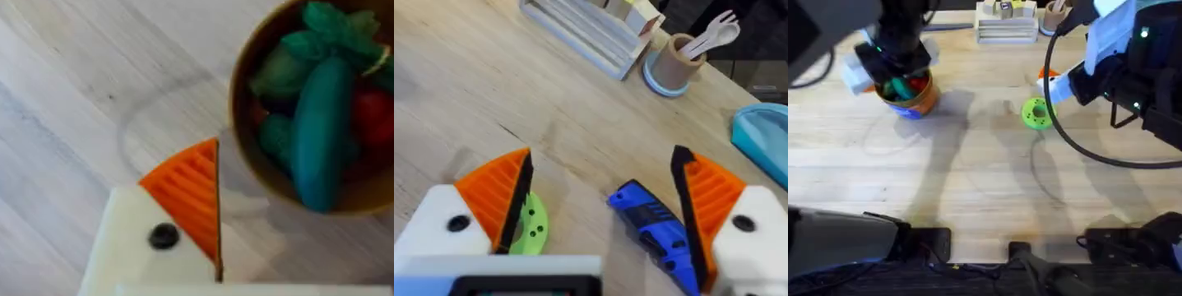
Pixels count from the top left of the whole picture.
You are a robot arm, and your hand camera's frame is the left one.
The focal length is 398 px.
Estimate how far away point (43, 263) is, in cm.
39.6
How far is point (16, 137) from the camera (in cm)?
38.7
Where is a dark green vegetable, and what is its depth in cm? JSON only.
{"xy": [322, 138], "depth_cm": 21.5}
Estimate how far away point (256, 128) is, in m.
0.29
